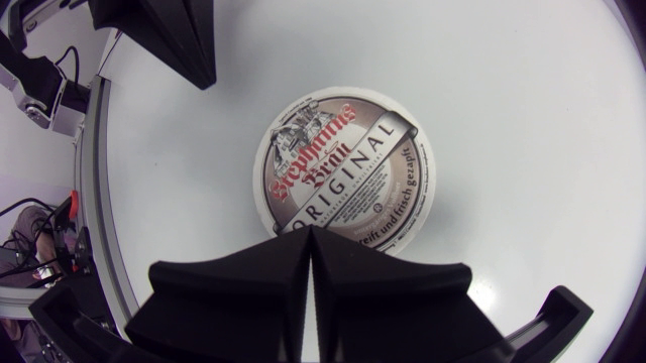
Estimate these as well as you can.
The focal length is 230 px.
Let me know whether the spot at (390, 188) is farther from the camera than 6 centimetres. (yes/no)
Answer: Yes.
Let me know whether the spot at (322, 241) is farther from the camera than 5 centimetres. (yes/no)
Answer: Yes.
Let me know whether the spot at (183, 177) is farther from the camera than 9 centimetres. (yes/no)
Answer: Yes.
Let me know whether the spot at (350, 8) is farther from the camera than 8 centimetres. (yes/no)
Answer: Yes.
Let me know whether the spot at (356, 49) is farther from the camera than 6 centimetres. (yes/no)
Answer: Yes.
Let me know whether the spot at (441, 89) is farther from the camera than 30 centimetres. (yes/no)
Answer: No.
